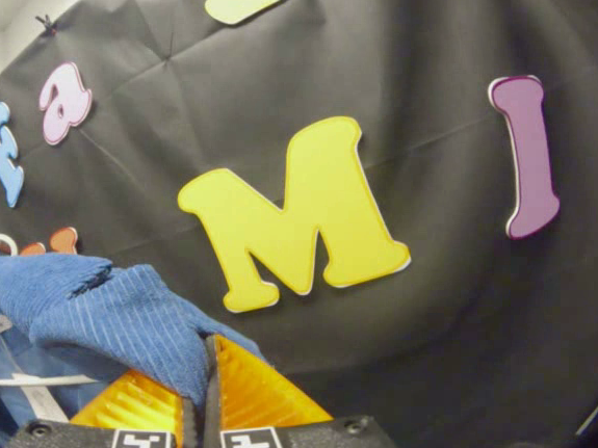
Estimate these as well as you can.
Seen from the camera, which is farther off, the surface at (404, 201) or the surface at (78, 168)? surface at (78, 168)
For my depth test, please say which of the surface at (111, 127) and the surface at (369, 18) is the farther object. surface at (111, 127)
Please tell me the depth of the surface at (183, 252) as seen from the camera. In inches, please. Leave out the unit. 23.8
For this image, determine the depth of the surface at (354, 340). In inches, please. Leave out the unit. 22.0
From this vantage point, how far off is the surface at (339, 372)? In inches, please. Leave out the unit. 22.4
For the log: distance between the surface at (183, 252) and the surface at (339, 372)? In inches, please. Leave out the unit. 15.7
